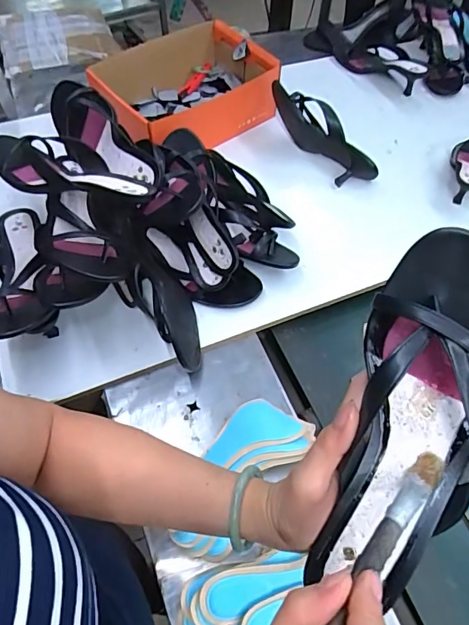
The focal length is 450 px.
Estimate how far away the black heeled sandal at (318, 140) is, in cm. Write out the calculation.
Edge pixels: (278, 80), (352, 177)
True size ~ 22.9 cm
Size in the image = sqrt((352 - 278)**2 + (177 - 80)**2) = 122 px
Depth = focal length * true size / size in the image = 450 * 22.9 / 122 = 84.5 cm
